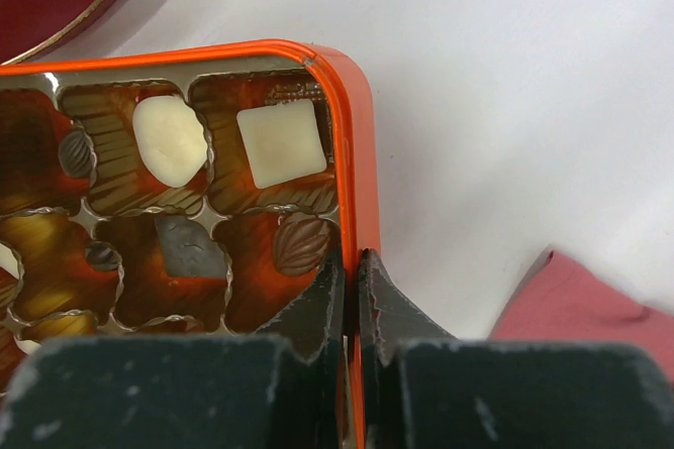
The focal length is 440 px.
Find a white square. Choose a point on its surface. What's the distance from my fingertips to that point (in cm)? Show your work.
Where the fingertips would meet: pixel (352, 257), depth ≈ 15.0 cm
White square: pixel (281, 142), depth ≈ 15.3 cm
Forward = object depth - fingertip depth = 15.3 - 15.0 = 0.3 cm
Right of the fingertips ≈ -2.5 cm
Down from the fingertips ≈ -4.0 cm
Distance = √(forward² + right² + down²) = √(0.3² + (-2.5)² + (-4.0)²) = 4.7 cm
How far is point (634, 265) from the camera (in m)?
0.28
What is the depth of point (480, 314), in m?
0.28
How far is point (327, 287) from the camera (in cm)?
10.5
